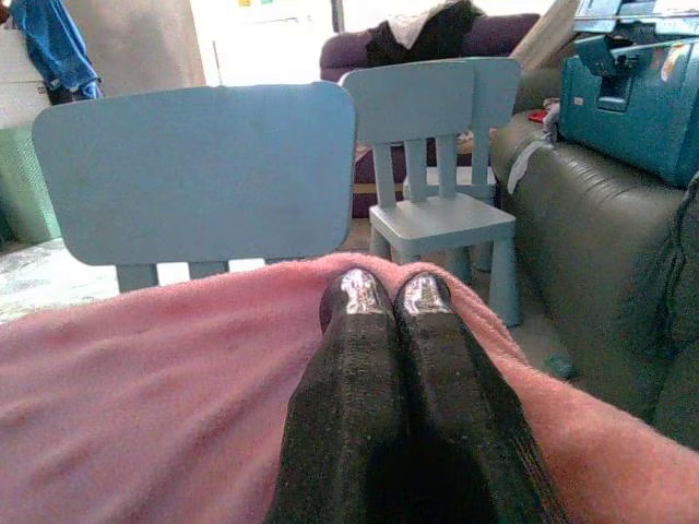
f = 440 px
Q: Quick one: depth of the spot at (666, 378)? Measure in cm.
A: 58.2
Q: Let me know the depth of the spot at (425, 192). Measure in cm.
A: 125.1
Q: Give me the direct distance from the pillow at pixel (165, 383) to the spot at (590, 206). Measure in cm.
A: 79.0
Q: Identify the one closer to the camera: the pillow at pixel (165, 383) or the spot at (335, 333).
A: spot at (335, 333)
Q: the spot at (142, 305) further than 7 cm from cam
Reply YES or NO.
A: YES
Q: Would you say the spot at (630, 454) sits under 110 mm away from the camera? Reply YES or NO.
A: YES
